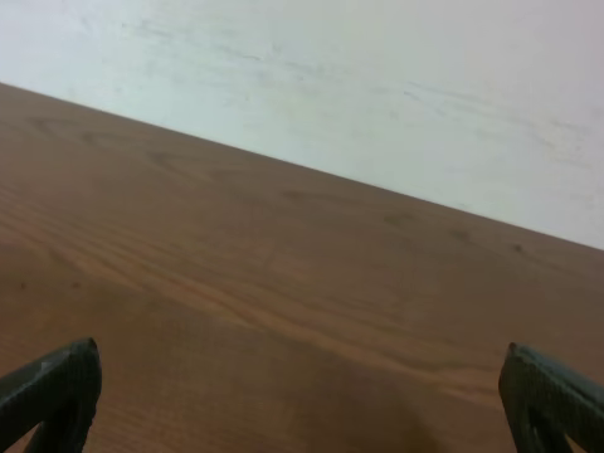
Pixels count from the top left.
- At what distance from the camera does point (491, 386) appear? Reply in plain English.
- Roughly 32.5 cm from the viewpoint.
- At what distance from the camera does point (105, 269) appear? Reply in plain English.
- Roughly 35.3 cm from the viewpoint.
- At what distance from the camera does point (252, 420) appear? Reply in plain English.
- Roughly 26.2 cm from the viewpoint.
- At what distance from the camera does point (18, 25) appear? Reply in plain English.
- Roughly 64.2 cm from the viewpoint.
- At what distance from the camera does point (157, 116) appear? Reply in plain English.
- Roughly 65.4 cm from the viewpoint.
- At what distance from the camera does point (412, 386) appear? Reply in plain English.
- Roughly 30.9 cm from the viewpoint.
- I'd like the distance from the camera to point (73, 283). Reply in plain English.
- It's roughly 33.3 cm from the lens.
